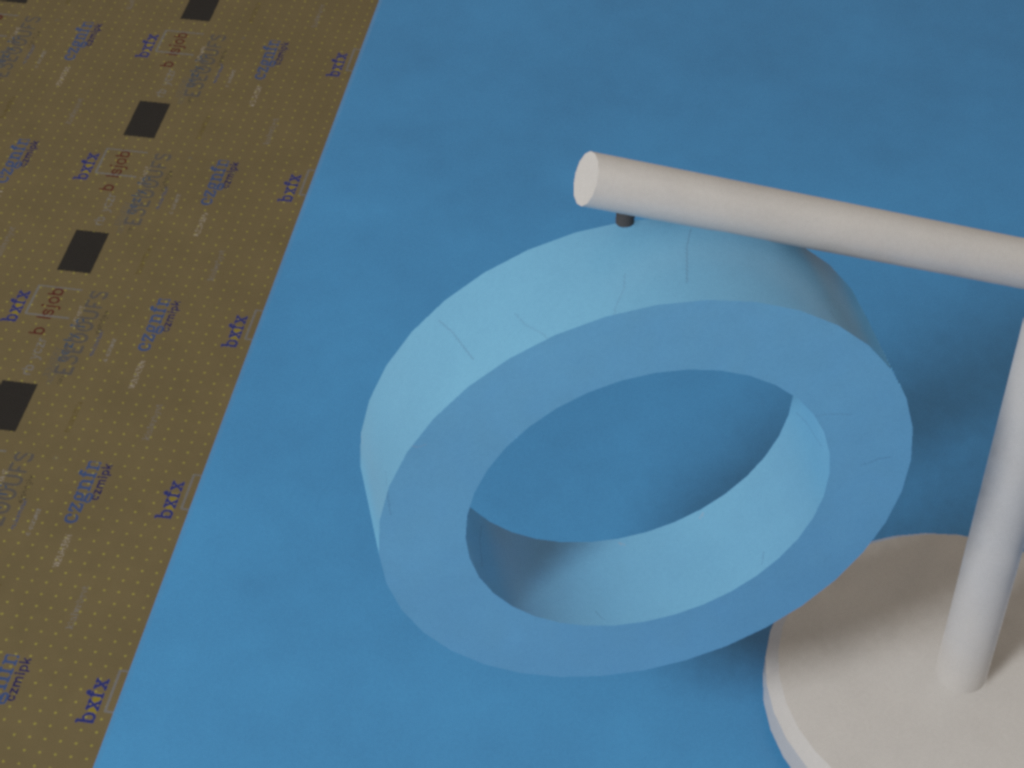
the roll of tape camera distance = 0.364 m
breadth of the roll of tape = 0.107 m
